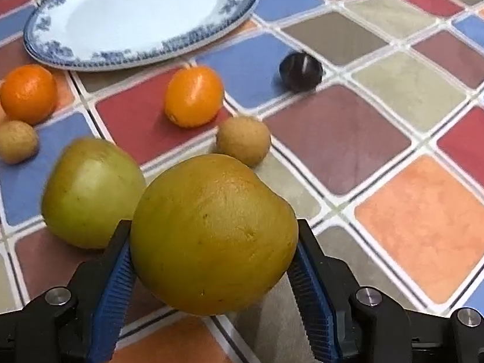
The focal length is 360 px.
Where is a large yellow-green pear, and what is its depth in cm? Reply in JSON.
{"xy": [213, 234], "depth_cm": 8.7}
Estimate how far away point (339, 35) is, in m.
0.263
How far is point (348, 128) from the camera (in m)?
0.198
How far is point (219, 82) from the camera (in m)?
0.199
